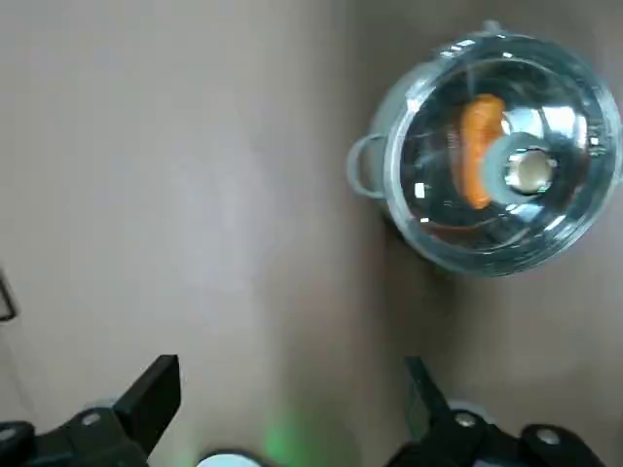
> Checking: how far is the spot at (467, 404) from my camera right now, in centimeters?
64.8 centimeters.
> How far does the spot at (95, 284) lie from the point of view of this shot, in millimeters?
588 millimeters.
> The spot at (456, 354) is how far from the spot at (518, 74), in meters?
0.425 meters.
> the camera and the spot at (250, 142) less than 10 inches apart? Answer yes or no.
No.
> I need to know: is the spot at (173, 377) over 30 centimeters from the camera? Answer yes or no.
No.
